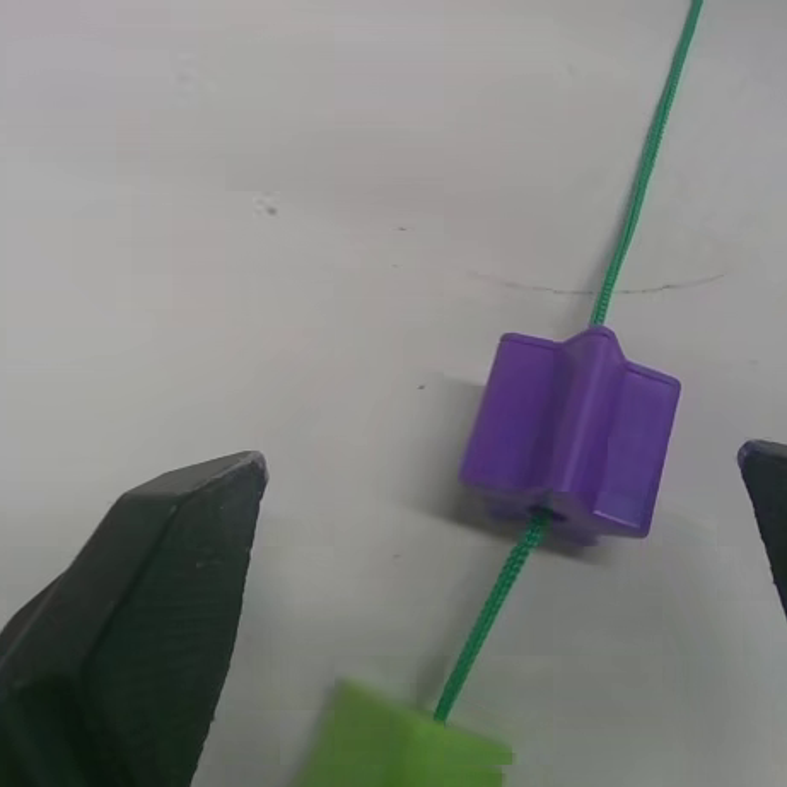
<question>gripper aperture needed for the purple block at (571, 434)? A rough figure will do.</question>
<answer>The width across the purple block at (571, 434) works out to 3 cm.</answer>
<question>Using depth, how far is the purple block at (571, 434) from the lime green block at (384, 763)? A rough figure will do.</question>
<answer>The purple block at (571, 434) and the lime green block at (384, 763) sit about 5 cm from each other.</answer>
